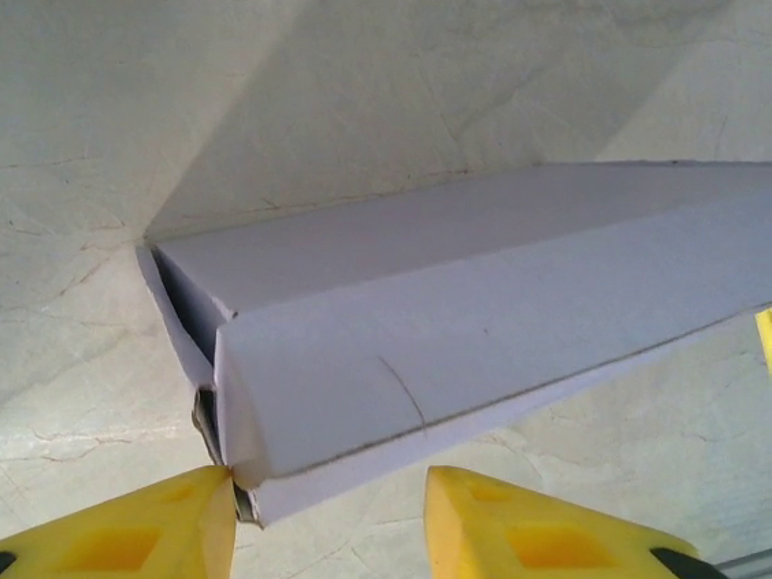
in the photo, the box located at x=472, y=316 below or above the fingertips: above
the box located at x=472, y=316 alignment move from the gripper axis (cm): right: 2.7 / up: 2.3
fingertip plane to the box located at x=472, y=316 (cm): 2.2
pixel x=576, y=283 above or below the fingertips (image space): above
